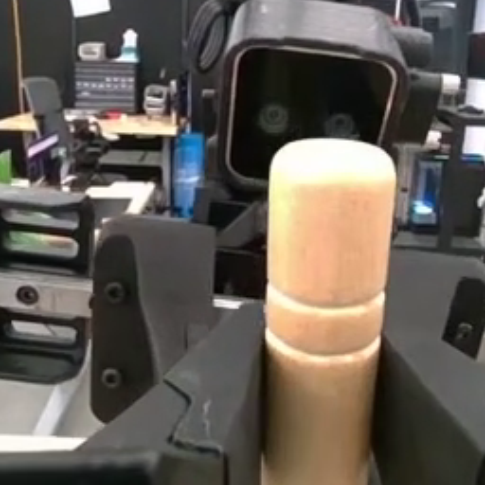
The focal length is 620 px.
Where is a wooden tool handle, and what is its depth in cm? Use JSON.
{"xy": [332, 175], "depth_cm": 7.7}
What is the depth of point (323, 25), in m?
0.164
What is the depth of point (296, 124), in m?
0.172
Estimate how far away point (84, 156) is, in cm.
241.4
